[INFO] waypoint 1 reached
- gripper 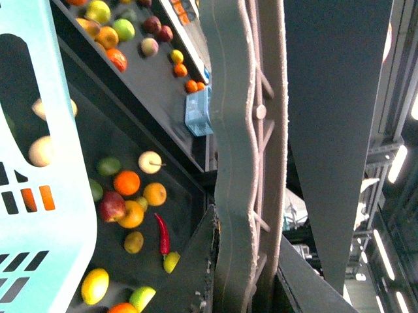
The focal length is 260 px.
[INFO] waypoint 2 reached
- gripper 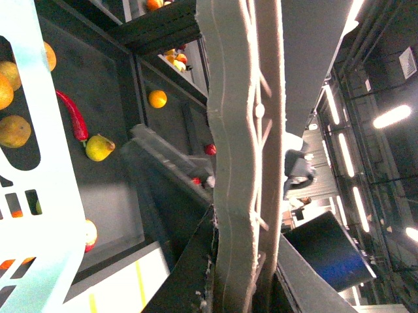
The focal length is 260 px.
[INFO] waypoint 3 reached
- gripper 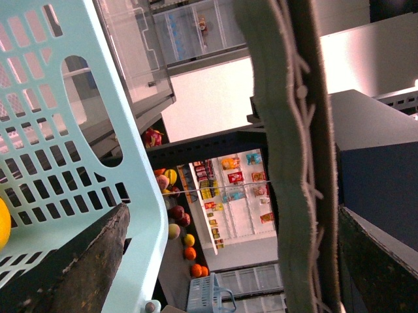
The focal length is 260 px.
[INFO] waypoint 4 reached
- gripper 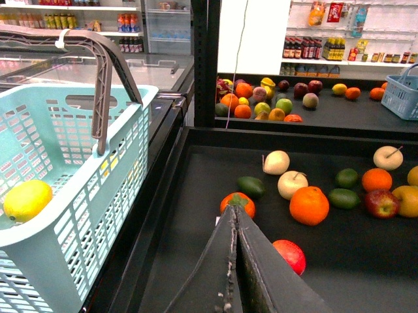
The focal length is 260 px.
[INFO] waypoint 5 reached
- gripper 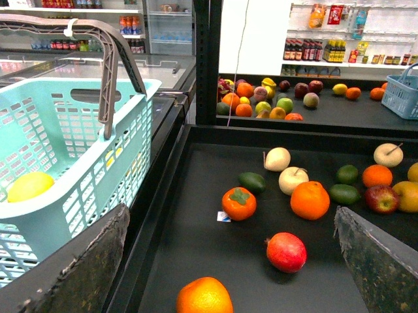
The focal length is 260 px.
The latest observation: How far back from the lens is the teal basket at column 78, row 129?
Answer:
0.552m
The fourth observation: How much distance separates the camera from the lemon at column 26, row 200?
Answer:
0.420m
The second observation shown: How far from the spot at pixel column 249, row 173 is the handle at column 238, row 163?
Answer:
0.004m
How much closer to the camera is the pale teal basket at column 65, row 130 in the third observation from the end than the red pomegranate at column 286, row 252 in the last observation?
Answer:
0.238m
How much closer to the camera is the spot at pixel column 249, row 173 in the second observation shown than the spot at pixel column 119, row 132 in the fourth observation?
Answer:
0.253m
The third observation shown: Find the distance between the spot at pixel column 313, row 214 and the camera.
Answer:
0.075m
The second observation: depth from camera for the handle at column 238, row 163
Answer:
0.064m
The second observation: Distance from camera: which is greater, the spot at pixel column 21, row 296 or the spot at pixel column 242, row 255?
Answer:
The spot at pixel column 21, row 296
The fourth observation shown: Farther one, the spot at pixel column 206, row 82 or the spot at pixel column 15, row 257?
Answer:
The spot at pixel column 206, row 82
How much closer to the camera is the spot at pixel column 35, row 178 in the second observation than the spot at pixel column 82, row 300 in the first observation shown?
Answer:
0.403m
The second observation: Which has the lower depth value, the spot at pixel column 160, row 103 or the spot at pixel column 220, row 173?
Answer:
The spot at pixel column 220, row 173
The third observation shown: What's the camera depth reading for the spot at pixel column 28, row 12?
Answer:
0.215m
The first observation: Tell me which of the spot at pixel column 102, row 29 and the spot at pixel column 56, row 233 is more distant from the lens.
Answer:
The spot at pixel column 102, row 29
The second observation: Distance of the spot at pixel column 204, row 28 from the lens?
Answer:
0.065m
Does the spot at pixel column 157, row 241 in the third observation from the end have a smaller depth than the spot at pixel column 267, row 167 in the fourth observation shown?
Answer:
Yep
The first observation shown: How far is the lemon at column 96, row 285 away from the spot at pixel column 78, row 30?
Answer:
0.686m
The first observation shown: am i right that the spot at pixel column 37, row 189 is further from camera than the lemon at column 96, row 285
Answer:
Nope
